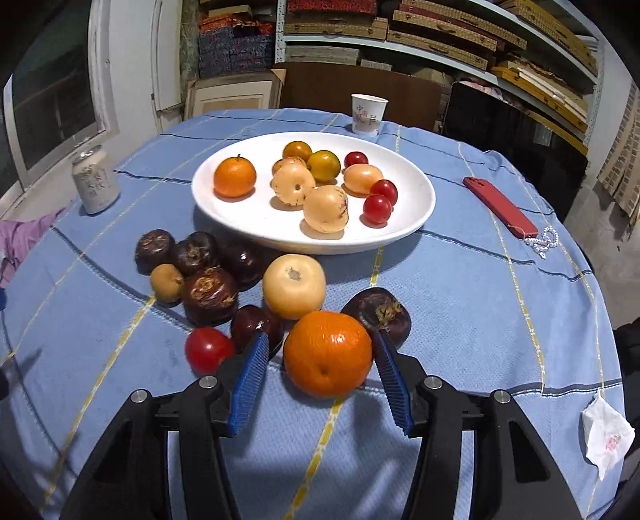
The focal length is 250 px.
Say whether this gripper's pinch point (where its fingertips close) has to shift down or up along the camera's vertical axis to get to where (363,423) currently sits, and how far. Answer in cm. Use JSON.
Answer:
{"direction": "down", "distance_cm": 5.0}

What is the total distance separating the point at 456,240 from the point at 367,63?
4.129ft

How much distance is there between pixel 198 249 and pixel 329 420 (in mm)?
152

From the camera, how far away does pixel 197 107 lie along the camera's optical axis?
111.1cm

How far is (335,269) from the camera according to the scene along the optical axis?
0.646 ft

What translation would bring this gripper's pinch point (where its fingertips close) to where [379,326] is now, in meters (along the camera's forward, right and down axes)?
(0.014, 0.034, -0.004)

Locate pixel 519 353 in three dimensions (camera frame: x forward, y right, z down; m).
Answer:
(0.145, 0.161, 0.065)

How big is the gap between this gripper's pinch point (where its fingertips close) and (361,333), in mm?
23

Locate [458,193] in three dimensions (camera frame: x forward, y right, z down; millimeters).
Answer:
(316, 205, -120)

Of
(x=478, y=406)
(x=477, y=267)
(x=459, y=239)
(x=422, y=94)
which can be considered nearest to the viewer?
(x=478, y=406)

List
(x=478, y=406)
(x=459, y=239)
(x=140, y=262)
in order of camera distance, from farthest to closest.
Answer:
(x=459, y=239) > (x=140, y=262) > (x=478, y=406)

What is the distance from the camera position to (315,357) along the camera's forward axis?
109 millimetres

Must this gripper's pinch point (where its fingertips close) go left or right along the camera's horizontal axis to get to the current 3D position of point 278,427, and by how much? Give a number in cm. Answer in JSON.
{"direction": "left", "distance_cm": 2.5}

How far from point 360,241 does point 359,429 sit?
119 mm

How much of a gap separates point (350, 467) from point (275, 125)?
571 mm

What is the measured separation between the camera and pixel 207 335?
12.3cm

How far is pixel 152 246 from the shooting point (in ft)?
0.563

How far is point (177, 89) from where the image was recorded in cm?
102.3

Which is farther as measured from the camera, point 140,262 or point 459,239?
point 459,239

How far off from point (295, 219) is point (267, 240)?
0.212 ft

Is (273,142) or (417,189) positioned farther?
(273,142)

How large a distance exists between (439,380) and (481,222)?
0.279 metres

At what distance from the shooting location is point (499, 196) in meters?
0.318

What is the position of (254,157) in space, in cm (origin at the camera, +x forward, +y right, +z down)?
(29.2, -8.9, -15.2)

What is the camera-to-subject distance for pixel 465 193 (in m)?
0.320

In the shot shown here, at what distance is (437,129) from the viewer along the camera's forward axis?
1.018m

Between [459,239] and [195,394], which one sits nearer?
[195,394]
